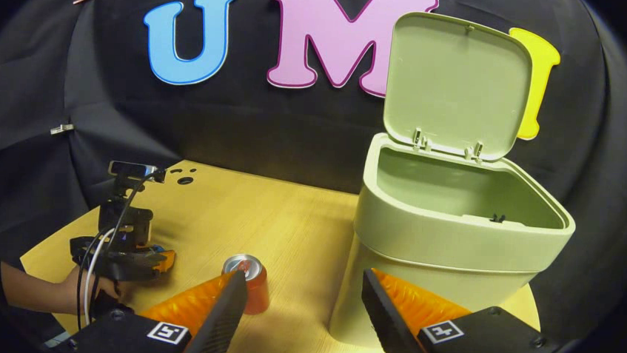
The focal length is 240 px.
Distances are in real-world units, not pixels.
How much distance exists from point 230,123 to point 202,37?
0.930 feet

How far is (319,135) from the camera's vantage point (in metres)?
0.562

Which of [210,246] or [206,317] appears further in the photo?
[210,246]

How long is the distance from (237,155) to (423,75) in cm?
58.3

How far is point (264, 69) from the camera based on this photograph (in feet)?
1.586

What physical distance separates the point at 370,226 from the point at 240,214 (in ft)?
1.526

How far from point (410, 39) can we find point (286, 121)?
393 mm

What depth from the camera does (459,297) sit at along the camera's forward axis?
151 mm

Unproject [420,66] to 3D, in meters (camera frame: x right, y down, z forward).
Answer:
(0.127, -0.145, 0.231)

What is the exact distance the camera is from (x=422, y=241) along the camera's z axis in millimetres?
134

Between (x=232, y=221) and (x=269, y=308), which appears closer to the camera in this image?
(x=269, y=308)

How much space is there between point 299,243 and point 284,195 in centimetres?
20.7

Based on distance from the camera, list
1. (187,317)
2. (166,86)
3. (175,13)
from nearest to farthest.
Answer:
(187,317) → (175,13) → (166,86)

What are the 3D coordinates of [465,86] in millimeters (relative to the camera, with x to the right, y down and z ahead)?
(184, -121, 223)

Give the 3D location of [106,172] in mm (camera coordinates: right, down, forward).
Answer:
(-816, -13, 673)

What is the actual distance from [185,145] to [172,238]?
40.3cm

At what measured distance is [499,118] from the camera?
0.223 m

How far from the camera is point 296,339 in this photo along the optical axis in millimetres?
273

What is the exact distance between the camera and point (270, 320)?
0.301 metres

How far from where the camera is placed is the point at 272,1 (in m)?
0.373

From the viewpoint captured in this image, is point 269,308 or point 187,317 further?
point 269,308

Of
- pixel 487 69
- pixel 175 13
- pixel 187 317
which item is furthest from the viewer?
pixel 175 13

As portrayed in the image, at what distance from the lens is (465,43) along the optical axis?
0.625 feet
